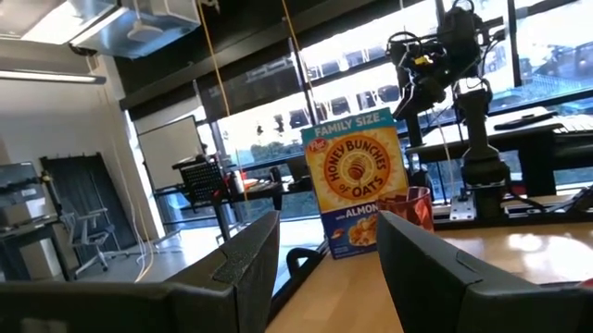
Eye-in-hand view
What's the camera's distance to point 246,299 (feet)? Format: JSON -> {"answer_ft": 0.2}
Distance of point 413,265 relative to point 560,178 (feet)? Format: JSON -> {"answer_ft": 3.6}
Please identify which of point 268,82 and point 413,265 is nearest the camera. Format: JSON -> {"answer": "point 413,265"}
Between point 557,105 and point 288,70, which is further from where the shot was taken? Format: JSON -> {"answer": "point 288,70"}
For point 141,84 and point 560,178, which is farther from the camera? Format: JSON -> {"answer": "point 141,84"}
